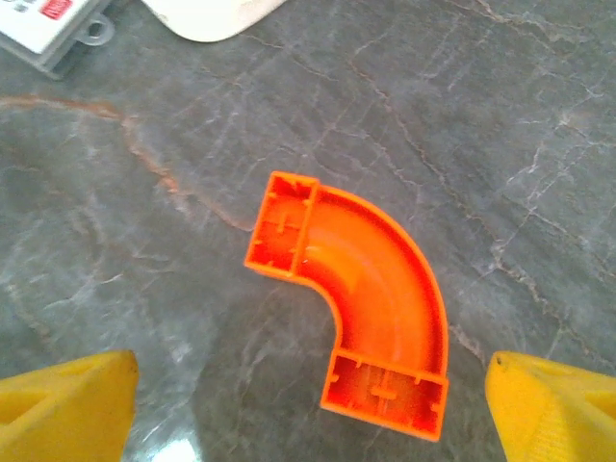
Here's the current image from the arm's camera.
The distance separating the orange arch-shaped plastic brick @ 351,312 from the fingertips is 0.025 m.
